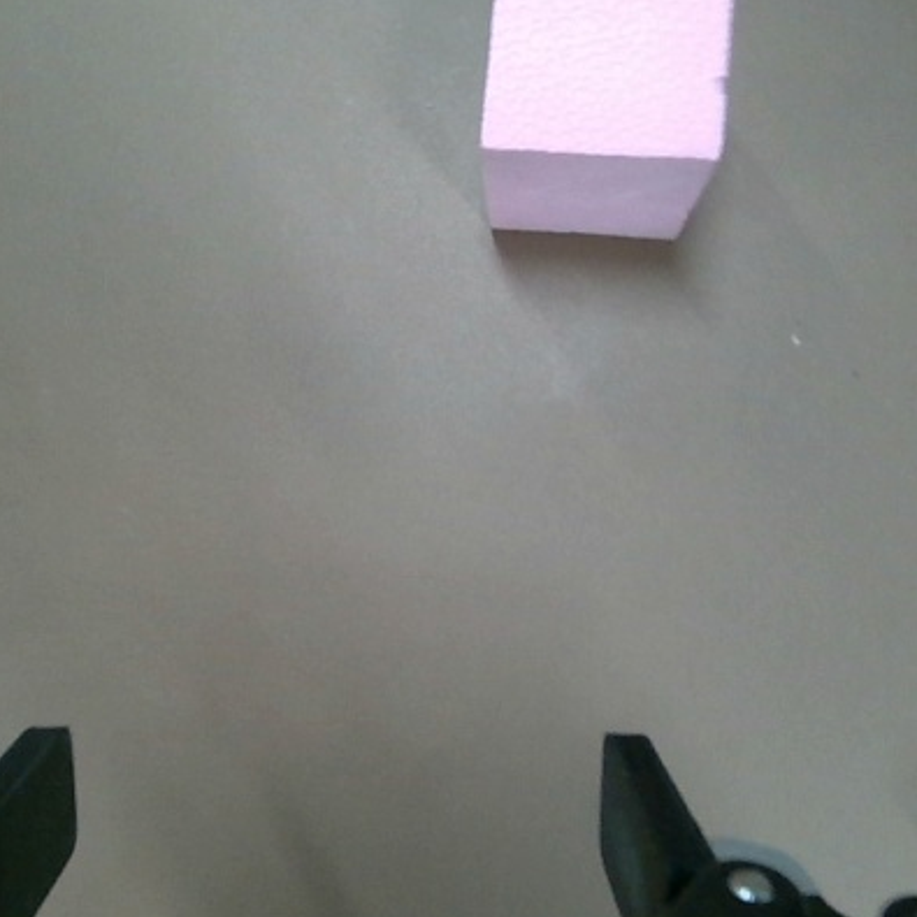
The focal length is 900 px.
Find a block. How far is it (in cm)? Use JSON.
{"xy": [609, 61], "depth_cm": 22.7}
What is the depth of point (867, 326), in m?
0.273
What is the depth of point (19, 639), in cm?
30.0
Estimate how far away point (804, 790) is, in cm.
26.2
